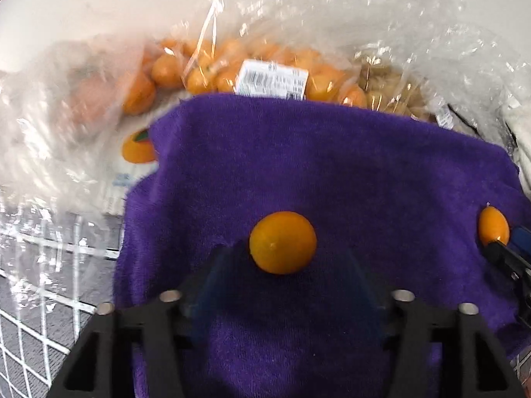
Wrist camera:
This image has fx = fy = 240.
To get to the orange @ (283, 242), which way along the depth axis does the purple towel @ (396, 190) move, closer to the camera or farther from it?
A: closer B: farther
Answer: A: closer
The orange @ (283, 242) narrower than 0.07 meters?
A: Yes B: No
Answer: A: Yes
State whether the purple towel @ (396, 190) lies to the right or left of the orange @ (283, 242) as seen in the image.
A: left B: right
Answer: B: right
